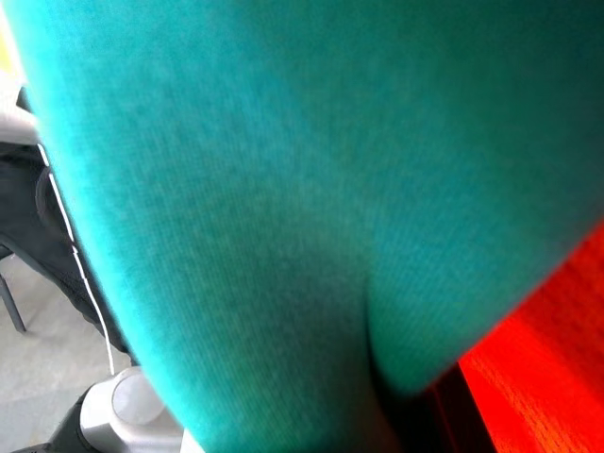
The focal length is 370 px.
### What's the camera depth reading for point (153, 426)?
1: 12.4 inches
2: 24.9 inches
1

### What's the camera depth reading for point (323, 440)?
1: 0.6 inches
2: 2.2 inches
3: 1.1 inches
2

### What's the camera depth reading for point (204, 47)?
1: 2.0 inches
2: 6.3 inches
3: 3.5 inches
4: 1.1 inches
1

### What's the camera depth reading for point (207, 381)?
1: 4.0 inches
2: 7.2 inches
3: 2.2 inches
3

